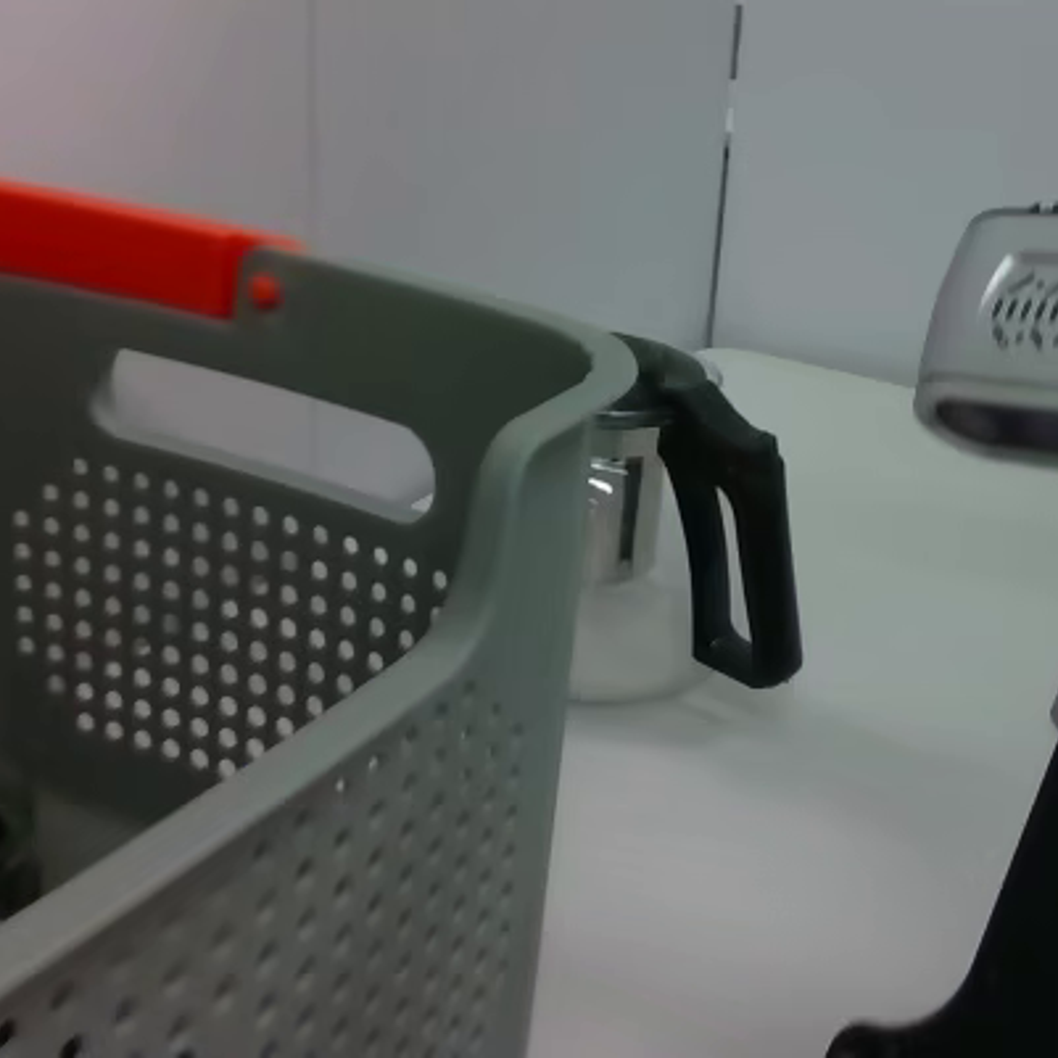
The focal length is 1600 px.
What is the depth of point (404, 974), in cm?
31.6
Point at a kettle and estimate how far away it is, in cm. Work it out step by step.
Pixel: (647, 642)
Opposite edges: (685, 354), (685, 687)
Apparent size = 687 - 354 = 333 px
Physical size ~ 12.9 cm
Depth = focal length * physical size / apparent size = 1600 * 12.9 / 333 = 62.0 cm
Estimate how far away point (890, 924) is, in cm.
48.5
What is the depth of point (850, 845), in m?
0.522
